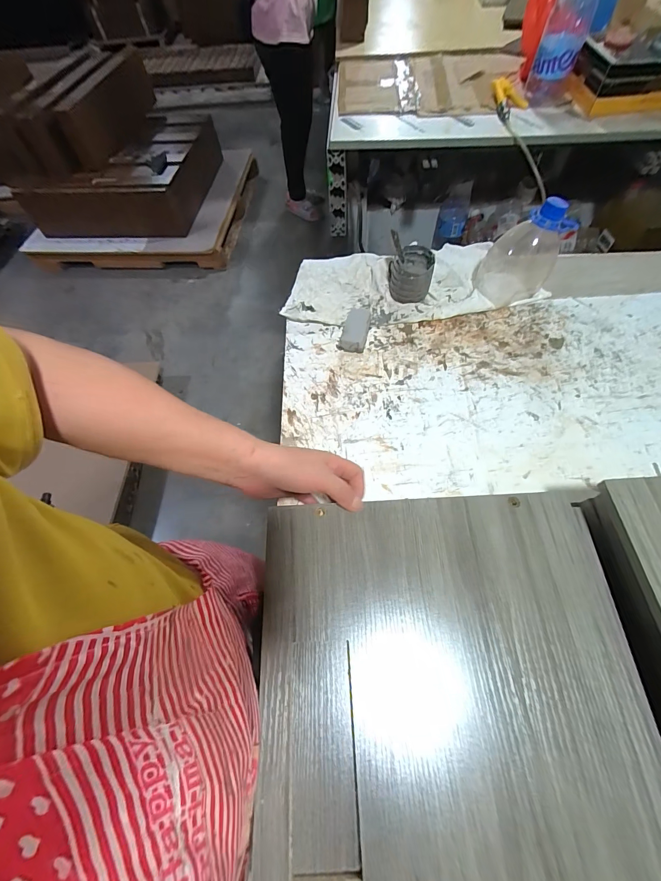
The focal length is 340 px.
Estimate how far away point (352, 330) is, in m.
0.51
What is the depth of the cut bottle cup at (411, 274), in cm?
54.9
